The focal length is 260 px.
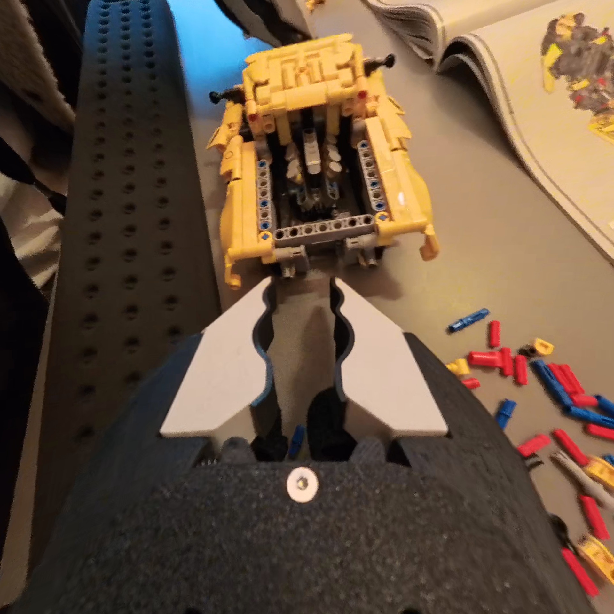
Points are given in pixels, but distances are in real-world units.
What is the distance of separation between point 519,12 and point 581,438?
342 millimetres

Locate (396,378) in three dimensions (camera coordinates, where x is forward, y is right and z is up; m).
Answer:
(0.076, 0.026, -0.021)

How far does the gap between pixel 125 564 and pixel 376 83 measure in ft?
0.766

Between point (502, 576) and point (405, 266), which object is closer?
point (502, 576)

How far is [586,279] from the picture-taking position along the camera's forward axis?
0.155 meters

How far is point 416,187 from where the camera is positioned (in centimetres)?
14.2

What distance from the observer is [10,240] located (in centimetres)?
20.1

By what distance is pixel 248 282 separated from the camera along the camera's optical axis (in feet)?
0.606

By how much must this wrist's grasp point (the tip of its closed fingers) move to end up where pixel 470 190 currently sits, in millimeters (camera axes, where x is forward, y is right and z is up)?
(37, 120, 70)

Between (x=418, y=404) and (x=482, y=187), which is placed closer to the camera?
(x=418, y=404)

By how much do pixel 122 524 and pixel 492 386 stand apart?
0.164 meters

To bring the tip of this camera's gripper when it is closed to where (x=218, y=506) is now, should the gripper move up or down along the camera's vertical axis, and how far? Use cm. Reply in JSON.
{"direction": "down", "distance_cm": 5.1}

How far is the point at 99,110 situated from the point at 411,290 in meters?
0.320

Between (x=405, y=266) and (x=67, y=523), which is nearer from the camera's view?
(x=67, y=523)

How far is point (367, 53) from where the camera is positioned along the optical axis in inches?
10.39

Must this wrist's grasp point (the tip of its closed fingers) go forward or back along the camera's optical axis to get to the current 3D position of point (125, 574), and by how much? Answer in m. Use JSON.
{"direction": "back", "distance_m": 0.113}

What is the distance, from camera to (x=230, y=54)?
0.295m

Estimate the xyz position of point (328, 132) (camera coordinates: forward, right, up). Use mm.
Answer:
(162, 13, 110)

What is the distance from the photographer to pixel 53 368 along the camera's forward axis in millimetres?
147

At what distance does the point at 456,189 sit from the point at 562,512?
0.195 m

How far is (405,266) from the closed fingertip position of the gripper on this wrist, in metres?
0.072

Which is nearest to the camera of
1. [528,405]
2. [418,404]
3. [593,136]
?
[418,404]

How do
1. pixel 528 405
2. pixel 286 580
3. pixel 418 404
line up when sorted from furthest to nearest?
pixel 528 405
pixel 418 404
pixel 286 580

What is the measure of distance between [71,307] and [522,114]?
0.340 metres

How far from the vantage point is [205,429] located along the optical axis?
0.063 m

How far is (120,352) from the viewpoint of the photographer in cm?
14.9

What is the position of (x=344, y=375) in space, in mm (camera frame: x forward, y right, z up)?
(77, 11, -20)
